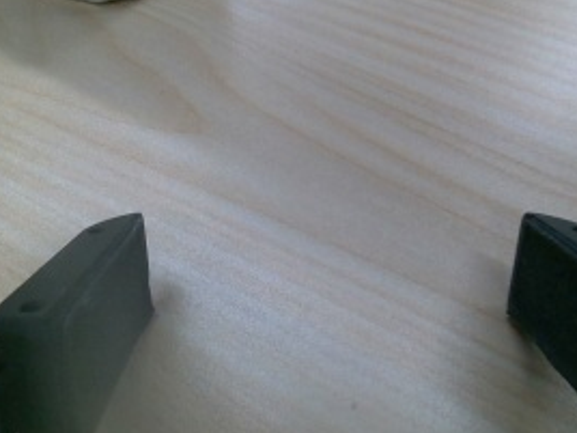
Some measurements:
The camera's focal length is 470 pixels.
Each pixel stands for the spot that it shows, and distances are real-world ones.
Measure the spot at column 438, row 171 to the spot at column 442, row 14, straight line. 0.06 metres
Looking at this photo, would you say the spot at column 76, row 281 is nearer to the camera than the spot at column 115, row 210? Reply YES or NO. YES
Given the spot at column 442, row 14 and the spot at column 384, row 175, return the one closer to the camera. The spot at column 384, row 175
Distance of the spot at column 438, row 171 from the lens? 0.12 metres
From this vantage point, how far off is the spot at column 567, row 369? 0.08 metres
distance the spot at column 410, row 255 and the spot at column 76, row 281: 0.07 metres
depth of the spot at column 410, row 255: 0.11 metres
